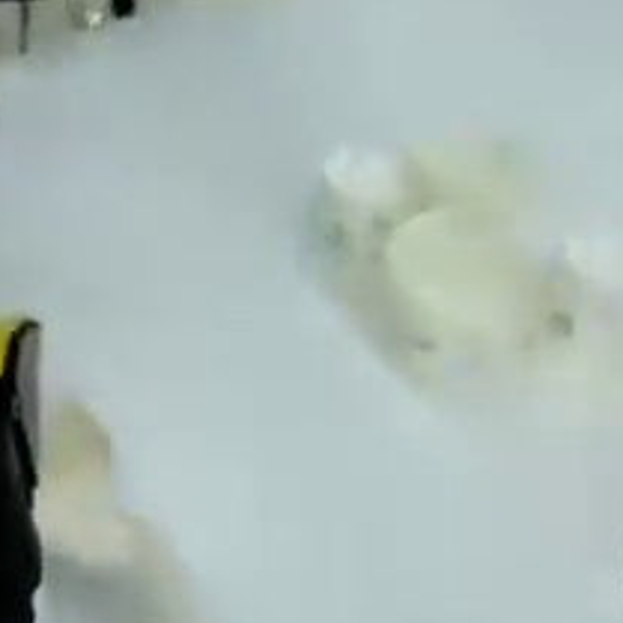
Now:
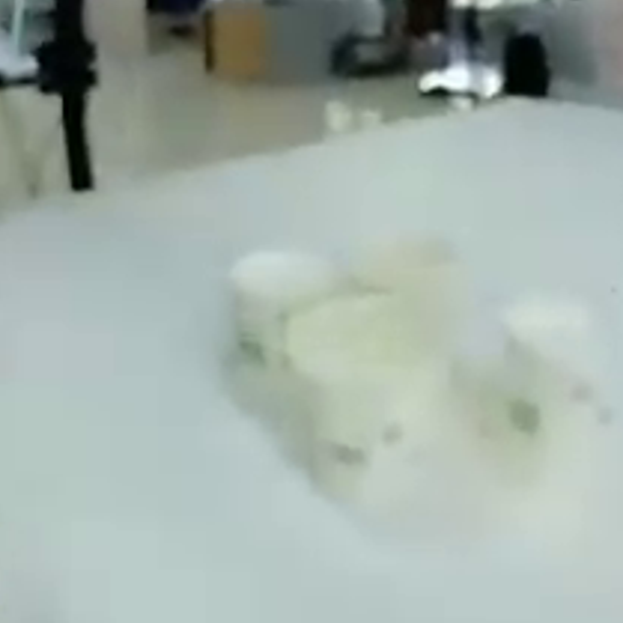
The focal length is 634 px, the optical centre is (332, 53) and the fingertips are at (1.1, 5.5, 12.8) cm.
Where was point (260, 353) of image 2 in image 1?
[345, 242]
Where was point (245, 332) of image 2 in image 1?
[336, 228]
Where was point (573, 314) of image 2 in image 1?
[616, 242]
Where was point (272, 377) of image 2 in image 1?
[357, 266]
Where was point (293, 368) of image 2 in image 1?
[388, 271]
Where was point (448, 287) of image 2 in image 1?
[512, 192]
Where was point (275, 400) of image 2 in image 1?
[357, 289]
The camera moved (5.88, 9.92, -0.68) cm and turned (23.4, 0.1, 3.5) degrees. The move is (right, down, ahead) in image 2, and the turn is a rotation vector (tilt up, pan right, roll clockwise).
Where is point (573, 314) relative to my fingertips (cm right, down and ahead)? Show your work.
Same point in image 1: (616, 242)
Lens distortion: large, but it has little effect on this depth
With the camera's turn undone = (616, 242) rotated by (-23.4, -0.1, -3.5) degrees = (706, 559)
Parallax in y = 559 - 314 = 245 px
Pixels from centre = 559 - 53 = 506 px
Depth = (focal length · move down - pixels from centre · move ahead) / parallax = (634 · 9.92 - 506 · (-0.68)) / 245 = (6289.28 - (-344.08)) / 245 = 6633.36 / 245 = 27.1 cm
Right of the camera ≈ 11.6 cm
Down from the camera ≈ 12.6 cm
Offset = (right, down, depth) - fingertips = (11.6, 12.6, 27.1) - (1.1, 5.5, 12.8) = (10.5, 7.1, 14.3) cm
Would closing now pinch that exact spot? no
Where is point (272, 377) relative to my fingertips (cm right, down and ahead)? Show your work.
Same point in image 1: (357, 266)
Lens distortion: too large to triangulate
Estimated depth ≈ 31.1 cm
Right of the camera ≈ -3.3 cm
Down from the camera ≈ 17.5 cm
Offset = (right, down, depth) - fingertips = (-3.3, 17.5, 31.1) - (1.1, 5.5, 12.8) = (-4.4, 12.0, 18.3) cm
Would closing now pinch that exact spot? no
